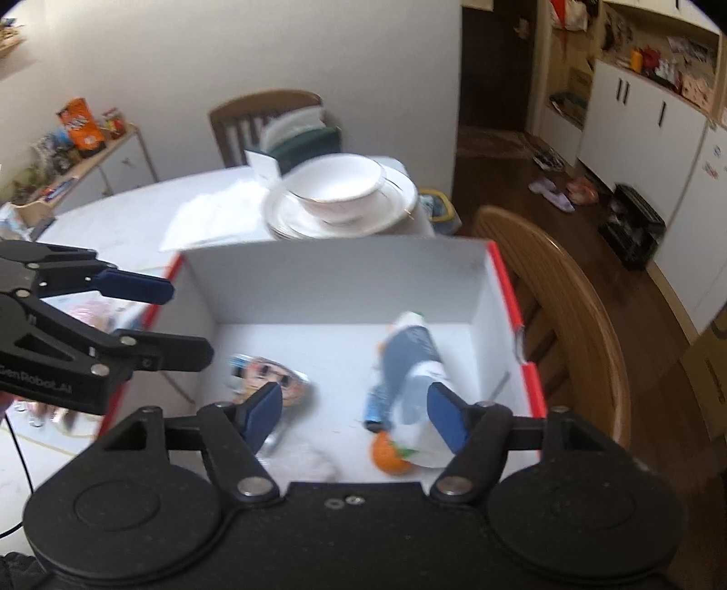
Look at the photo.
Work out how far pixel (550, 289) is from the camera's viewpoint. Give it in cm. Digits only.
37.2

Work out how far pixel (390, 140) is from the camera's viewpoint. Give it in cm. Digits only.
120.0

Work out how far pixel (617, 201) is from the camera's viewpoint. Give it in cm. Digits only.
148.8

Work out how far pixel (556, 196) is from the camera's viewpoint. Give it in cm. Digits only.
181.2

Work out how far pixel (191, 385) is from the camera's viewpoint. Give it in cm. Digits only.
29.5

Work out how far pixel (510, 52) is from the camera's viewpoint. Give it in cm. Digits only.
195.8

